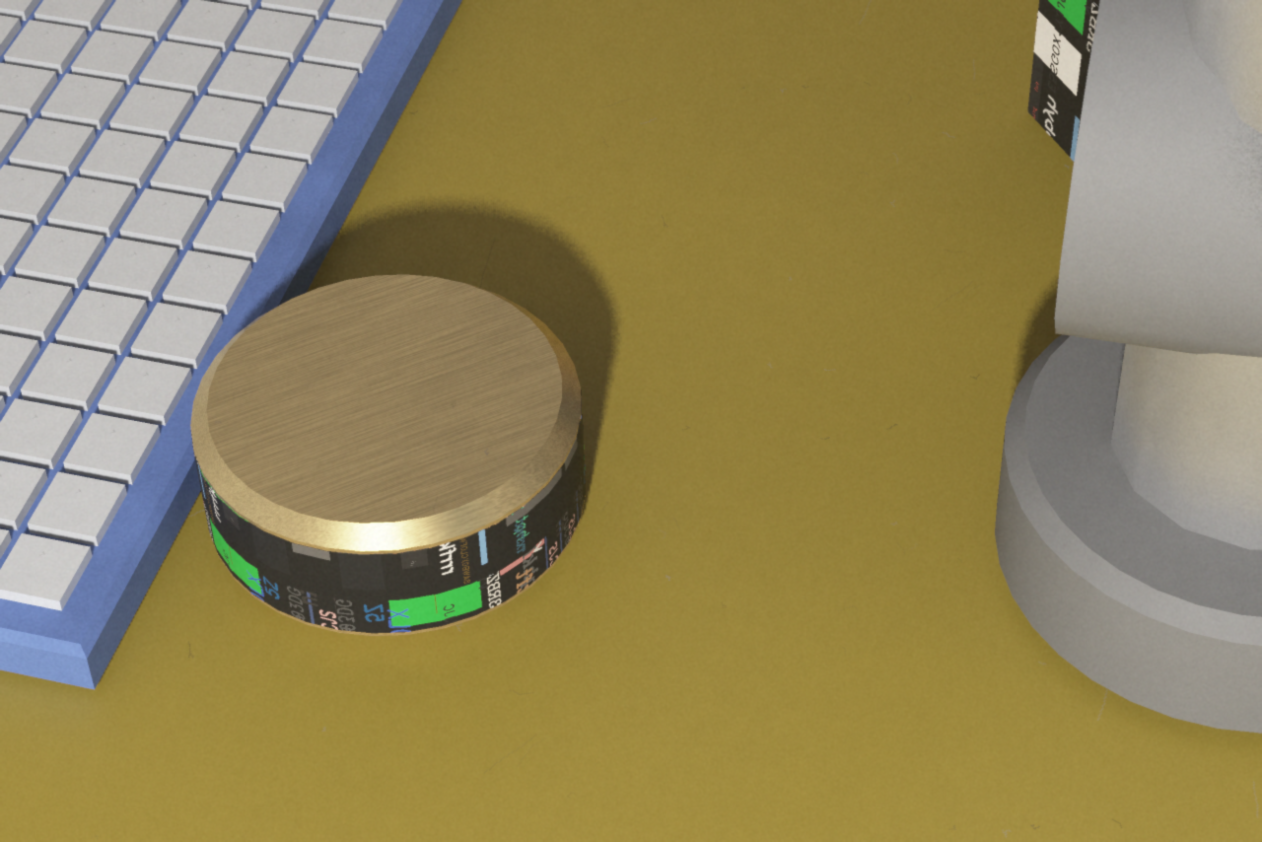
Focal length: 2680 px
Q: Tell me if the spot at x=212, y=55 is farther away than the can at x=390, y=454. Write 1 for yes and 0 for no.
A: 1
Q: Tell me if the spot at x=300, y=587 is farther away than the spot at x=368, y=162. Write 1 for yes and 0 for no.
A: 0
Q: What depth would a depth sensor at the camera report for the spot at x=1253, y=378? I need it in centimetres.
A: Depth: 51.3 cm.
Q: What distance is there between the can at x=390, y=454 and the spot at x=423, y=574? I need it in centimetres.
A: Straight line: 2.7 cm.
